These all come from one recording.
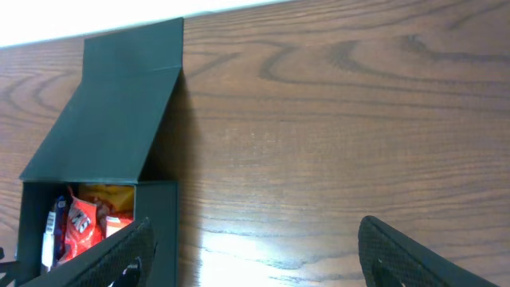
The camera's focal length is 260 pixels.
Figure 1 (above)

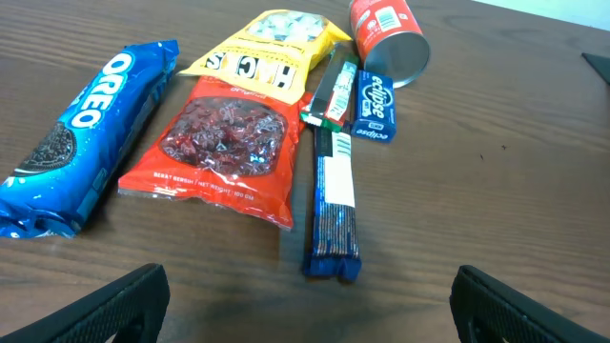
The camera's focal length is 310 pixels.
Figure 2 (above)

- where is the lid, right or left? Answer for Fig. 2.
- right
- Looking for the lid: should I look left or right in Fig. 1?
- left
